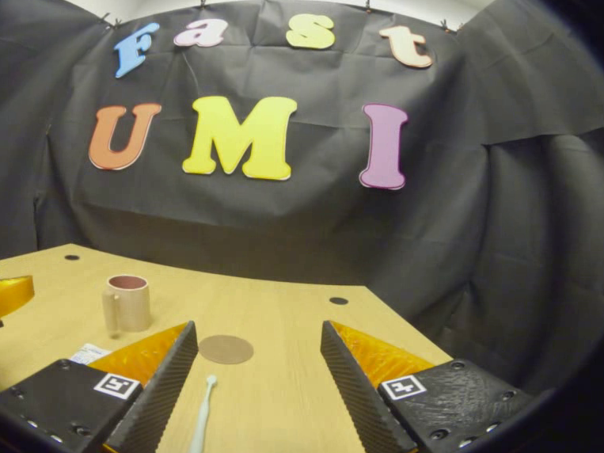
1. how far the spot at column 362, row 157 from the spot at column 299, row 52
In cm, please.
~52.9 cm
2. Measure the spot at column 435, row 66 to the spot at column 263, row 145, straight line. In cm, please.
~80.9 cm
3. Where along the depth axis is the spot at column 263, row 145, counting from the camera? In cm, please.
~75.7 cm
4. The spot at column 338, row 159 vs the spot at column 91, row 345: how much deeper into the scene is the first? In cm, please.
~47.9 cm
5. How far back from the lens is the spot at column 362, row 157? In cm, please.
~73.9 cm
